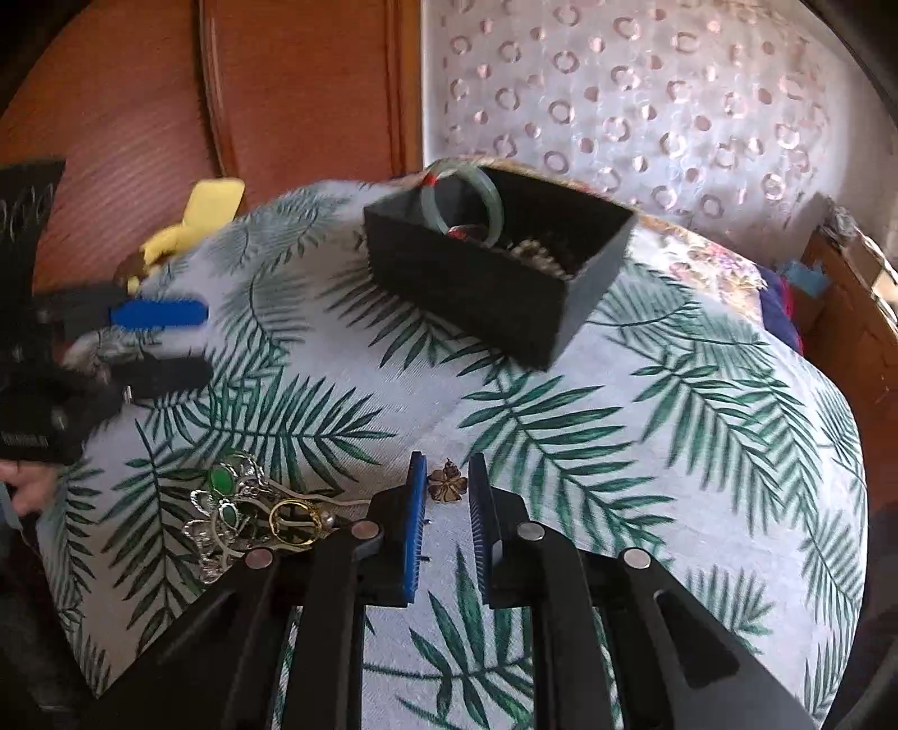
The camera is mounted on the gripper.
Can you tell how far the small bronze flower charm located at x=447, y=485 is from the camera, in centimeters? 12.7 cm
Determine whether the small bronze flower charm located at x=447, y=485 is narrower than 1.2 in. yes
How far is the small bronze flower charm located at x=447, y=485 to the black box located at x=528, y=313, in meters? 0.081 m
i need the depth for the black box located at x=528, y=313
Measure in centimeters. 14.9 cm
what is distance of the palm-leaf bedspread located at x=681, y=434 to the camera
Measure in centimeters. 14.4 cm
